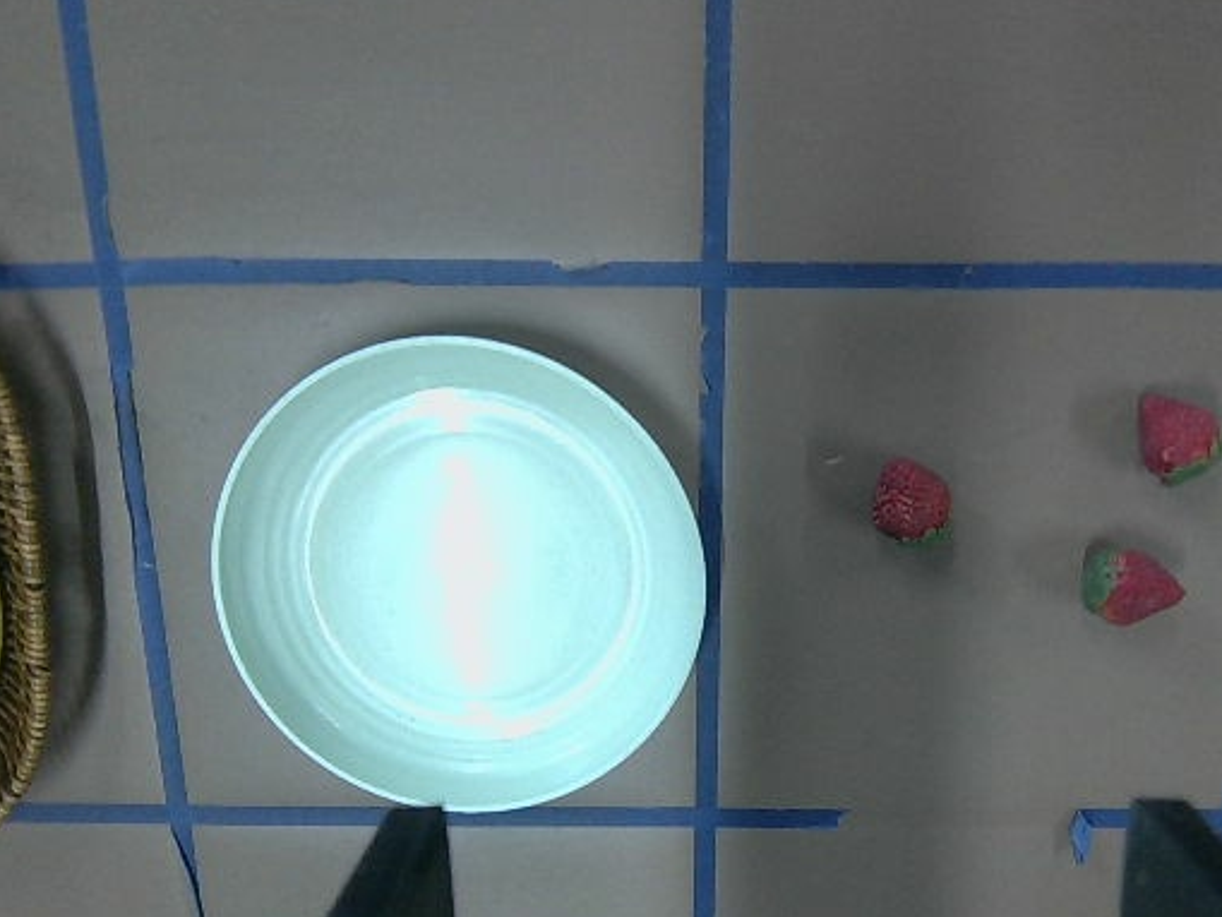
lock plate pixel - no lock plate in view
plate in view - yes
